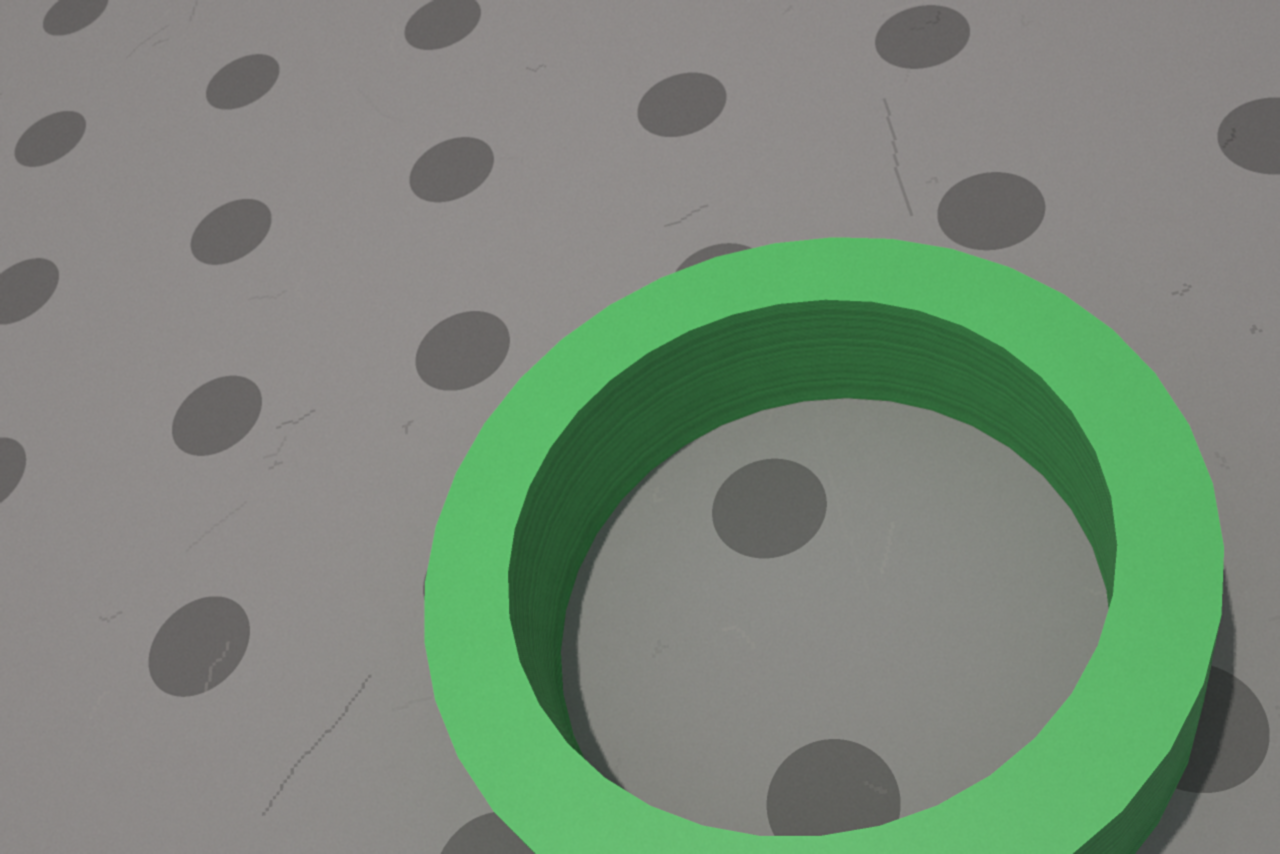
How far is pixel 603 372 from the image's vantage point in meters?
0.195

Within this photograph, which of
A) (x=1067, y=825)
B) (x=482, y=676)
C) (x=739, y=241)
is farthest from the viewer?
(x=739, y=241)

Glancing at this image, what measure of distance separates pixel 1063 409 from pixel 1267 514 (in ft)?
0.113

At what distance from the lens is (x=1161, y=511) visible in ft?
0.531

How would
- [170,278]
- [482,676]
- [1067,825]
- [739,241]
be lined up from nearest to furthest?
[1067,825], [482,676], [739,241], [170,278]

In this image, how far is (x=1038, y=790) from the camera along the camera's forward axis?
14.7 cm

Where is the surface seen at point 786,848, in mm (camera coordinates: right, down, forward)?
(16, 46, 150)

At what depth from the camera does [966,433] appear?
0.203m

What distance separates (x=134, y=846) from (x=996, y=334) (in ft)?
0.463

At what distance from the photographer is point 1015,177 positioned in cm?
22.8

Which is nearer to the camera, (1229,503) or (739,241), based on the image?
(1229,503)

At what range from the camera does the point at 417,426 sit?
0.230 metres

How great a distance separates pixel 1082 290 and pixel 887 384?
0.035 metres

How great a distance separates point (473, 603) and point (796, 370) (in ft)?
0.203

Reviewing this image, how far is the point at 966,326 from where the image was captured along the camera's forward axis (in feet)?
0.603

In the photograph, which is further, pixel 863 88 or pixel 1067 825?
pixel 863 88

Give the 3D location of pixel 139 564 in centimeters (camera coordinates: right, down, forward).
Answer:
(-8.3, 2.3, 22.8)

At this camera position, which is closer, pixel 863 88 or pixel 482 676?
pixel 482 676

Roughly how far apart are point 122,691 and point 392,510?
0.050m

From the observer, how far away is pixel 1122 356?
0.175m

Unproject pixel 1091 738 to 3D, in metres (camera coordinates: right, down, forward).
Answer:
(0.049, 0.034, 0.149)

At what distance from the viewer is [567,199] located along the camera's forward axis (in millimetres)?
252
